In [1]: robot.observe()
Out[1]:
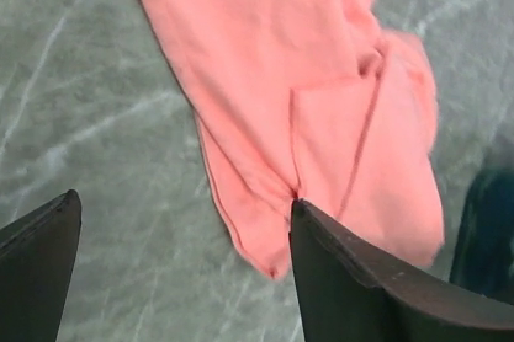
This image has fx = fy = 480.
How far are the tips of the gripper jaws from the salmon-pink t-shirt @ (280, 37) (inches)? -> 7.6 in
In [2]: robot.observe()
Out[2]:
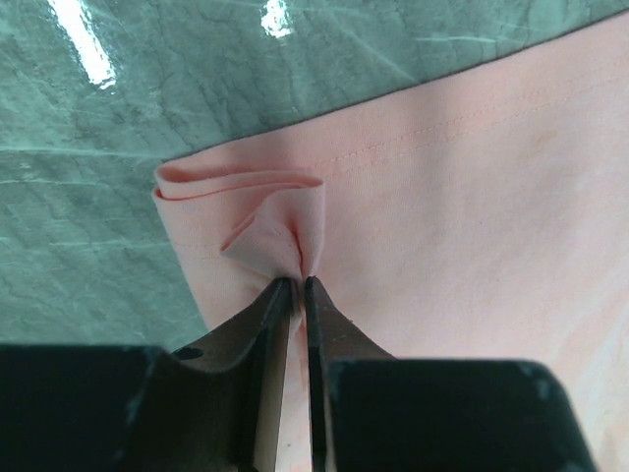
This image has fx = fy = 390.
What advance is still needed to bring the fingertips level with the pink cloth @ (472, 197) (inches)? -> 1.8 in
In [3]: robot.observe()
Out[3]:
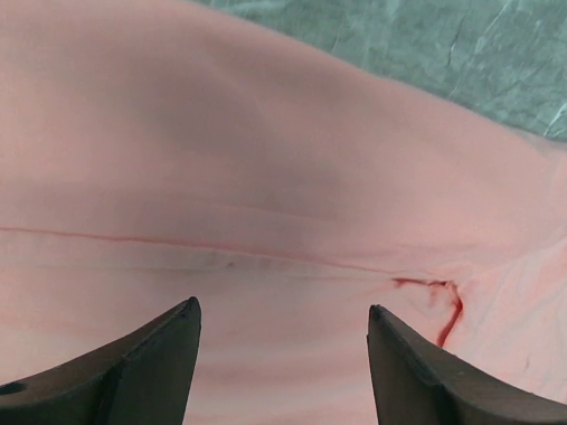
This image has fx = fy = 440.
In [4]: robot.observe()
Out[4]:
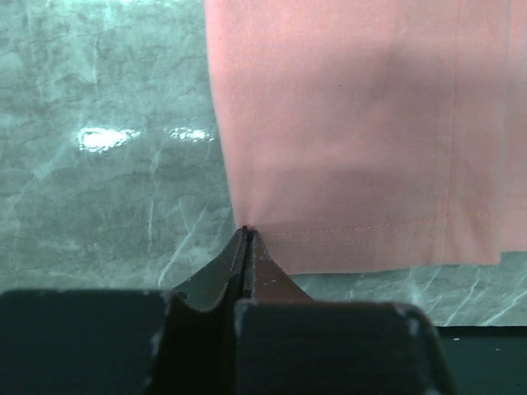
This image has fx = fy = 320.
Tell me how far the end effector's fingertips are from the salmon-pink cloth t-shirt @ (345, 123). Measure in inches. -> 2.6 in
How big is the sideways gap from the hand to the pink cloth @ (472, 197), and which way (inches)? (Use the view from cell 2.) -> right 3.1 in
